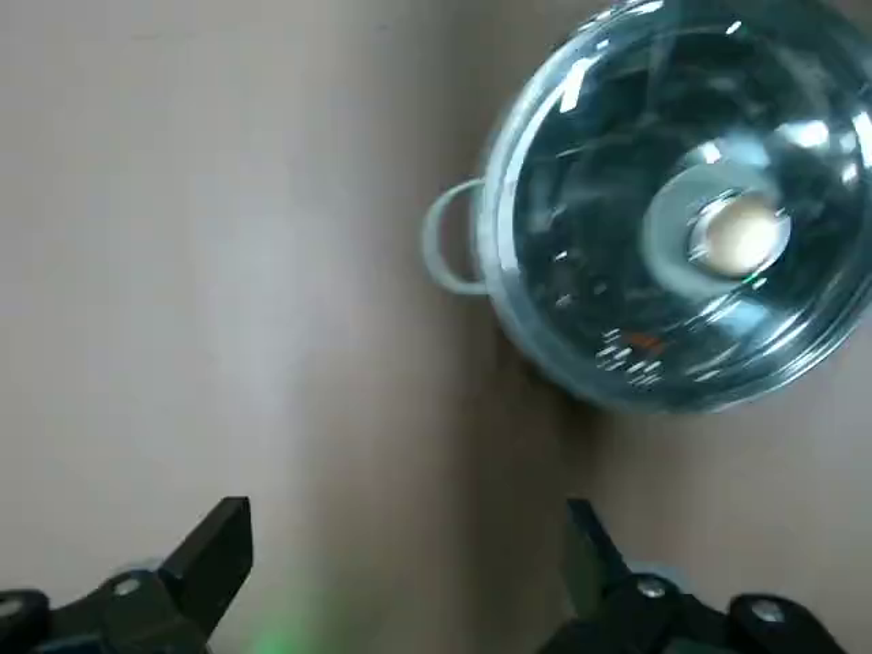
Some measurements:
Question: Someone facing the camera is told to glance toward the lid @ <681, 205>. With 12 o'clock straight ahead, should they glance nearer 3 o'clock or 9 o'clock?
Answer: 9 o'clock

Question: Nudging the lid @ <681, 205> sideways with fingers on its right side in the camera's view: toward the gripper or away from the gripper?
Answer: toward the gripper

